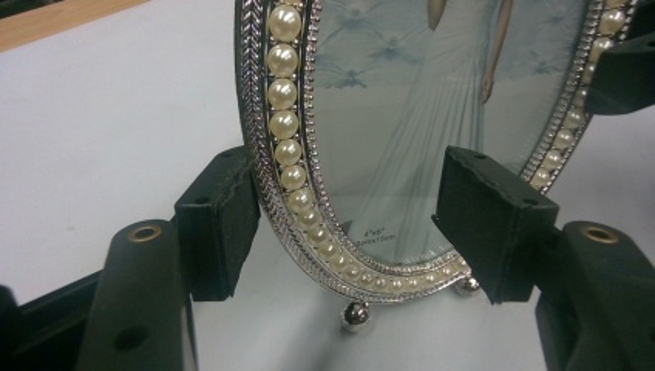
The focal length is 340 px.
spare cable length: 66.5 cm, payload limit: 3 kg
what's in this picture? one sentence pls An oval picture frame trimmed with pearl-like beads stands on a white surface, with black gripper parts around it.
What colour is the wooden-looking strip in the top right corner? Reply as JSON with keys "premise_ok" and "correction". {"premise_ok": false, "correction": "The wooden-looking strip is in the top left corner, and it is light brown."}
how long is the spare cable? The spare cable is 66.5 cm long.
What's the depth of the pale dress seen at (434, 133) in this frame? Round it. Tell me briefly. 10 cm, roughly.
